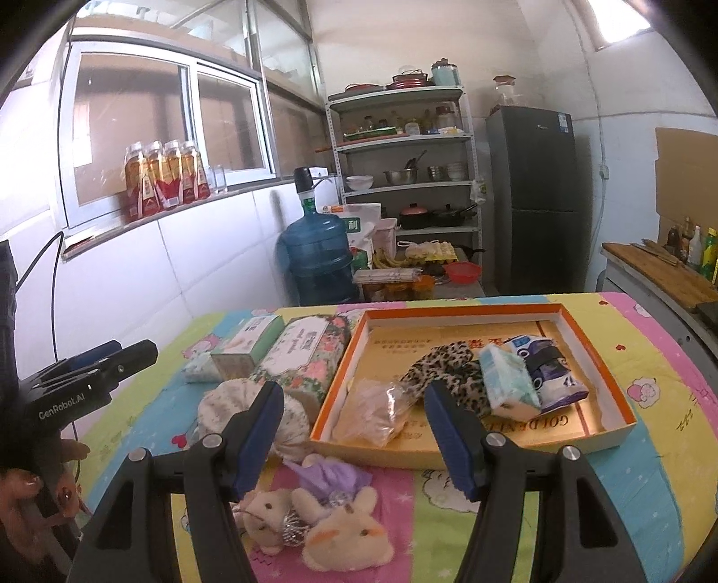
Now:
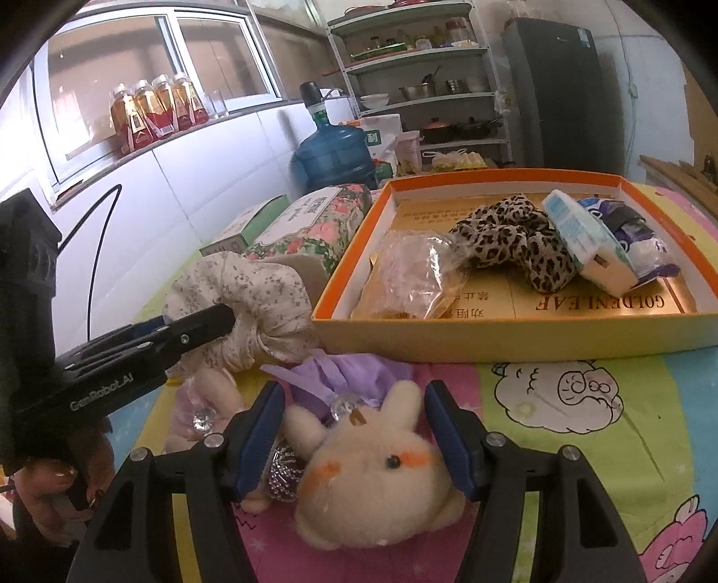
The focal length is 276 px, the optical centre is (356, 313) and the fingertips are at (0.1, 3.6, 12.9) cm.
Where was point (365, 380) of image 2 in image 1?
[345, 480]
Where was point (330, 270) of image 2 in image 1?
[321, 401]
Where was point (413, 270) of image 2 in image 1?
[377, 413]
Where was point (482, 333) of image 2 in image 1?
[418, 456]
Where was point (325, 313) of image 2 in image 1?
[318, 434]
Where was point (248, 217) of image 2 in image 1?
[253, 336]
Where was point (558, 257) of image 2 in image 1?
[481, 397]
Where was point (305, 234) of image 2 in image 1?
[304, 373]
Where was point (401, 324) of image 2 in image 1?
[367, 450]
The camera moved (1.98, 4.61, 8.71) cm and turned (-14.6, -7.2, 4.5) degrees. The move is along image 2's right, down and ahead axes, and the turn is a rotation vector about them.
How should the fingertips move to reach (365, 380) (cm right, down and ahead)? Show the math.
Match in image 1: (345, 480)
Lens distortion: noticeable, but triangulation still works here
With the camera's turn undone = (345, 480) rotated by (14.6, 7.2, -4.5) degrees = (388, 395)
Disparity in x = 388 - 365 = 23 px
Pixels from centre = 388 - 356 = 32 px
Depth = (focal length * move right - pixels from centre * move ahead) / disparity = (276 * 1.98 - 32 * 8.71) / 23 = (546.48 - 278.72) / 23 = 267.76 / 23 = 11.6 cm
Right of the camera = (x - centre x) * depth / focal length = (365 - 356) * 11.6 / 276 = 0.4 cm
Down from the camera = (y - centre y) * depth / focal length = (380 - 313) * 11.6 / 276 = 2.8 cm
From the fingertips = (right, down, depth) - fingertips = (0.4, 2.8, 11.6) - (0.1, 3.6, 12.9) = (0.3, -0.8, -1.3) cm
Would the fingertips close on that exact spot? maybe
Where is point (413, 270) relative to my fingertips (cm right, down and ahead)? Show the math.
Match in image 1: (377, 413)
Lens distortion: too large to triangulate
Depth: about 14.8 cm
Right of the camera = (x - centre x) * depth / focal length = (413 - 356) * 14.8 / 276 = 3.1 cm
Down from the camera = (y - centre y) * depth / focal length = (270 - 313) * 14.8 / 276 = -2.3 cm
From the fingertips = (right, down, depth) - fingertips = (3.1, -2.3, 14.8) - (0.1, 3.6, 12.9) = (3.0, -5.9, 1.9) cm
Would the fingertips close on that exact spot? no
